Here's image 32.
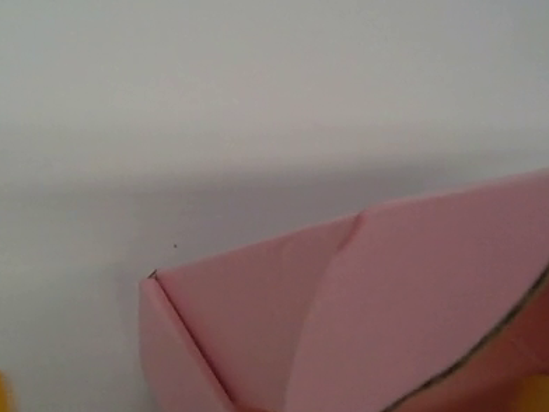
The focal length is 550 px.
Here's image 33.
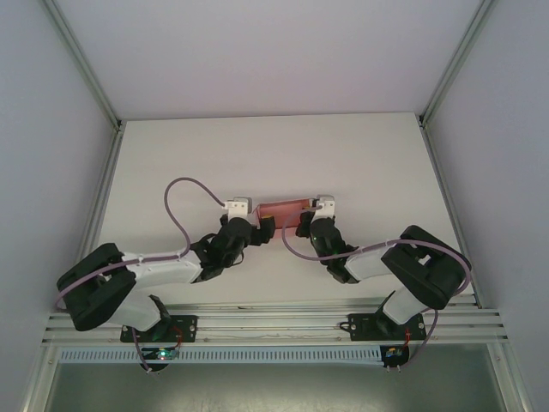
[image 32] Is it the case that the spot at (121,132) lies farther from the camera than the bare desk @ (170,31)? no
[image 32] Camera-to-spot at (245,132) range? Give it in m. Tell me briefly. I'd estimate 0.269 metres.
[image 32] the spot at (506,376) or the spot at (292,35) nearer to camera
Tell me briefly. The spot at (506,376) is closest.
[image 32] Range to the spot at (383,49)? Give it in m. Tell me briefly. 0.344 metres.
